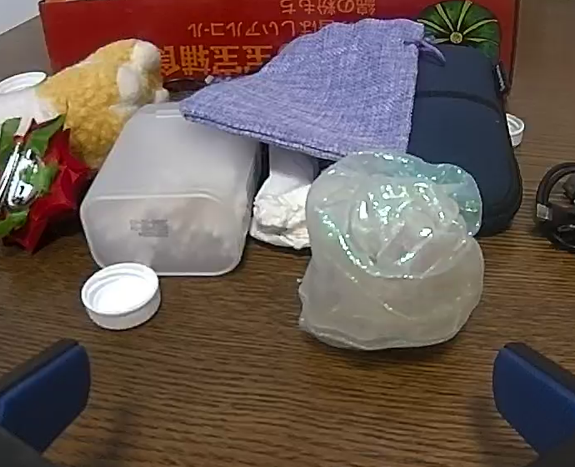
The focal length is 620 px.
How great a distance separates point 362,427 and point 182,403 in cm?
5.9

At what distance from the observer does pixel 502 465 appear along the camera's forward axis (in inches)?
6.56

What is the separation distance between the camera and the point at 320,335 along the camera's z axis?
19.8 centimetres

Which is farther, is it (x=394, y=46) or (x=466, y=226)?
(x=394, y=46)

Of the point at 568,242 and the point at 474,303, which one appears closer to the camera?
the point at 474,303

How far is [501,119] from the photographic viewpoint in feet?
0.949

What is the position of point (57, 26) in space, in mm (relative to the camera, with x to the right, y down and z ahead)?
(-168, -149, 412)

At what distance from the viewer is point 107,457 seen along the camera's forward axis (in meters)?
0.179

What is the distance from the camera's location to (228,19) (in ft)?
1.256

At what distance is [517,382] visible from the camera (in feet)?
0.404

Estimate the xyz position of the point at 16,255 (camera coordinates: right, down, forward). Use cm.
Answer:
(-12.8, 1.2, 27.4)

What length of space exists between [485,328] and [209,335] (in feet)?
0.328

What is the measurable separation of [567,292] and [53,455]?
0.196m

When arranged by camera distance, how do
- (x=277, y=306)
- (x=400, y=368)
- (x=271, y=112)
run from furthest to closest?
1. (x=271, y=112)
2. (x=277, y=306)
3. (x=400, y=368)

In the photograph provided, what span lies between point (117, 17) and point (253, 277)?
0.245m

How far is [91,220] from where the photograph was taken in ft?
0.784

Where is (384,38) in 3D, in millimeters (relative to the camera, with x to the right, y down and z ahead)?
(54, -108, 330)

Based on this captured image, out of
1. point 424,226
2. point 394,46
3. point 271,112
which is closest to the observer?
point 424,226

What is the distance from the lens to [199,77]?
41.4cm

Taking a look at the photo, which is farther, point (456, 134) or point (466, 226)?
point (456, 134)

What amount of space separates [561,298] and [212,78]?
0.272 meters

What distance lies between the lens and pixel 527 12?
0.567m

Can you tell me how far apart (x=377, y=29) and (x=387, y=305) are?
0.701 ft
